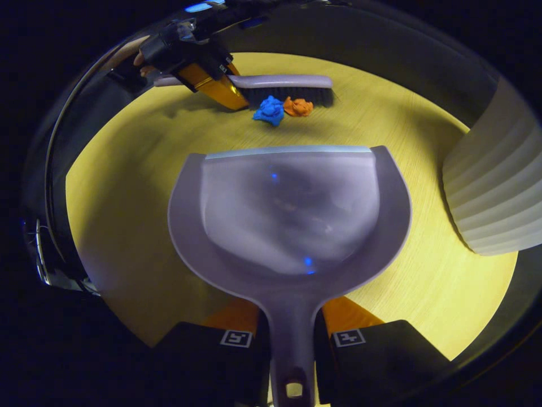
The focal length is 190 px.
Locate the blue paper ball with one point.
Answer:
[269,110]

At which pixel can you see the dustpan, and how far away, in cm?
(289, 215), 15.2 cm

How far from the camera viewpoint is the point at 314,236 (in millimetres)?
143

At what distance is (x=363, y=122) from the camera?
213 millimetres

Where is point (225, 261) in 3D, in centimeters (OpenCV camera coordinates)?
(-3.9, 5.5, 14.3)

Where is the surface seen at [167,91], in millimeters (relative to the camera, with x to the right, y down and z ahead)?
(-286, -335, 332)

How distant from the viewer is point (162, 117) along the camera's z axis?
0.276 meters

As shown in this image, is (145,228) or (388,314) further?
(145,228)

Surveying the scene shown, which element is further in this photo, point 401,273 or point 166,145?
point 166,145

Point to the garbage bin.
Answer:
[503, 192]

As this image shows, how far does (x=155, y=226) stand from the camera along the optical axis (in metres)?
0.185

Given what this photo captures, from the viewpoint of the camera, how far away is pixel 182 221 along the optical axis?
14.3 cm

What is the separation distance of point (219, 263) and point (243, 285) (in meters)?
0.030

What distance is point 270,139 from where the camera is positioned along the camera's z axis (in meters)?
0.214

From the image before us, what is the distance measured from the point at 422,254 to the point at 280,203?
0.533 ft

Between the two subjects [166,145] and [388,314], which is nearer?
[388,314]

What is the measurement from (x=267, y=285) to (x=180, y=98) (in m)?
0.426

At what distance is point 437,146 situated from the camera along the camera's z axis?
0.607 ft

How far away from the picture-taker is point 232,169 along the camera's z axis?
0.172 meters

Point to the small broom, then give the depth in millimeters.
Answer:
(283, 87), 214 millimeters

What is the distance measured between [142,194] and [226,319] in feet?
0.713
